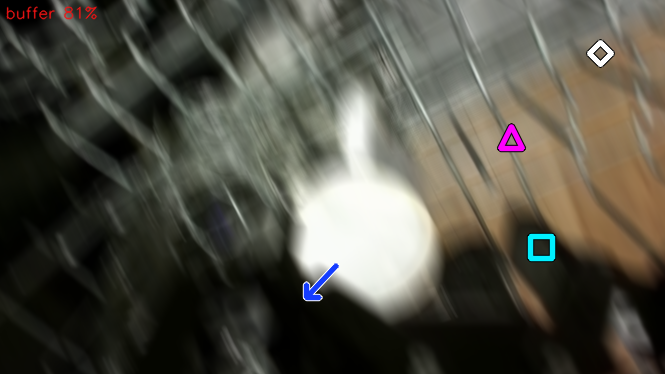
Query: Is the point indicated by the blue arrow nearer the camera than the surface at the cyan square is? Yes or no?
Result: Yes
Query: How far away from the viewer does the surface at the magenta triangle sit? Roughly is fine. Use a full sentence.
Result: The camera is separated from the surface at the magenta triangle by 26 cm.
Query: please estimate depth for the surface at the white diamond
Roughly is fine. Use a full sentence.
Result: From the viewpoint of this photo, the surface at the white diamond is 77 cm away.
